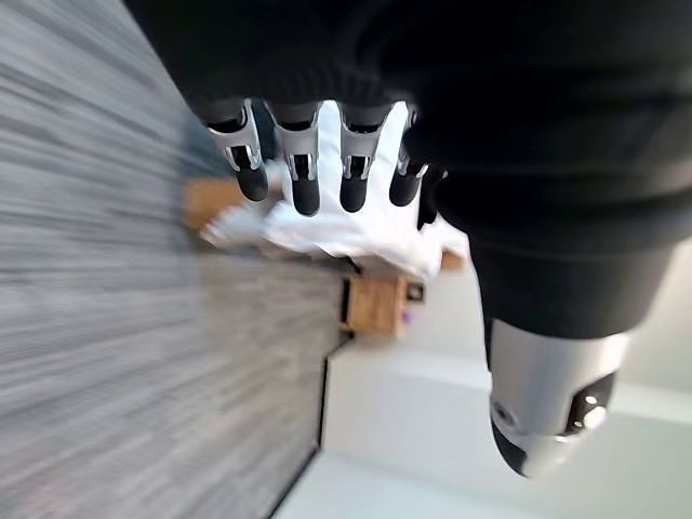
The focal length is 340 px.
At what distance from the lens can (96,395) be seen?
2.362ft

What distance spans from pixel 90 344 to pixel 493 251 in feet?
2.78

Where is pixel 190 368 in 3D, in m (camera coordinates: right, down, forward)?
(-0.461, 0.254, 0.965)

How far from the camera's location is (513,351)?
0.10 meters

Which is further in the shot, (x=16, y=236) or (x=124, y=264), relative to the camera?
(x=124, y=264)

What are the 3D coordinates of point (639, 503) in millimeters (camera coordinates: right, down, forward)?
(1320, 1035, 1543)

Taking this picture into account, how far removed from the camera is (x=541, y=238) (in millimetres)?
68

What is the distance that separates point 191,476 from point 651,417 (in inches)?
75.76

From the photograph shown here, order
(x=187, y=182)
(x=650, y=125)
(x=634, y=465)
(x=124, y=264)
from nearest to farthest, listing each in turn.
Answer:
(x=650, y=125) < (x=124, y=264) < (x=187, y=182) < (x=634, y=465)

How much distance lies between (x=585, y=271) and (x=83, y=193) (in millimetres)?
815

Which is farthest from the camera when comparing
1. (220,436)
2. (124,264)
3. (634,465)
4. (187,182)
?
(634,465)

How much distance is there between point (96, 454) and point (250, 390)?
559 millimetres

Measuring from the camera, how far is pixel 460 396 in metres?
1.77

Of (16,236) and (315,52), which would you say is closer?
(315,52)

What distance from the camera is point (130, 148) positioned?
2.355 feet

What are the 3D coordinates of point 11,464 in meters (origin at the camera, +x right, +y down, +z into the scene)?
(-0.596, 0.324, 0.581)

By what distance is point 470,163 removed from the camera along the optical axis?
67 millimetres

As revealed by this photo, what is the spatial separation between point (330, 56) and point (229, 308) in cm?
111.1

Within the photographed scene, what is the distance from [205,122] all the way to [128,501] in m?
1.04

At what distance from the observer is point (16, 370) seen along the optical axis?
57.8 cm

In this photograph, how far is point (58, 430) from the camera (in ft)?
2.15

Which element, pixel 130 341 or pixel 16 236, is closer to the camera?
pixel 16 236

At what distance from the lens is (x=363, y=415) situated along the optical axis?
1901mm
